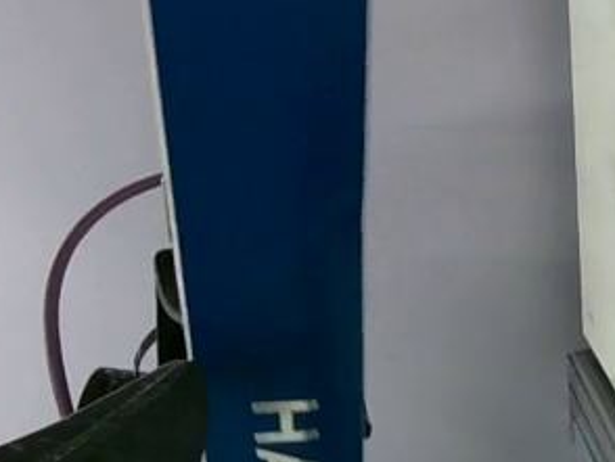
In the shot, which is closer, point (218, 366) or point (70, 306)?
point (218, 366)

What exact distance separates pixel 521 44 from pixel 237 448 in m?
0.508

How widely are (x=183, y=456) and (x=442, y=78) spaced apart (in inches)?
20.36

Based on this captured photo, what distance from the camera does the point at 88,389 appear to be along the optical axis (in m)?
0.429

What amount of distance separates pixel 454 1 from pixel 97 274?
0.347m

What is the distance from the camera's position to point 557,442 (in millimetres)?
714

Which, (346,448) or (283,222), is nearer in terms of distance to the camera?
(283,222)

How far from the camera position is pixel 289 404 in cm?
16.0

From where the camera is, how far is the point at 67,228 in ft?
2.190

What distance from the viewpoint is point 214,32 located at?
0.394 ft

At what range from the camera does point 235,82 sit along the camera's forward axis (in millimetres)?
124

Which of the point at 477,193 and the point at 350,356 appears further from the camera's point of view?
the point at 477,193

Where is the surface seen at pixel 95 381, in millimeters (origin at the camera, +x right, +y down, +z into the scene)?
(-106, 77, 435)

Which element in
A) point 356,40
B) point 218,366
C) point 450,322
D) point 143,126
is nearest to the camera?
point 356,40

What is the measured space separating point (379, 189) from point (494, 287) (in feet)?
0.419

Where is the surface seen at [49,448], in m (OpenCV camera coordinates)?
(-0.031, 0.027, 0.105)

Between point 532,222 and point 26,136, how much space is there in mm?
390

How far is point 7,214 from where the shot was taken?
66.6 centimetres

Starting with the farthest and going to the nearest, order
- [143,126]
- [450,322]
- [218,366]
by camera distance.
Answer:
1. [450,322]
2. [143,126]
3. [218,366]

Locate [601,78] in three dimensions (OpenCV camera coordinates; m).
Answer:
(0.179, -0.094, 0.486)

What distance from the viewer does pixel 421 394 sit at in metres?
0.704

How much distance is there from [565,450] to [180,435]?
654 millimetres

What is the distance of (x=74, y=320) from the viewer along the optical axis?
27.18 inches
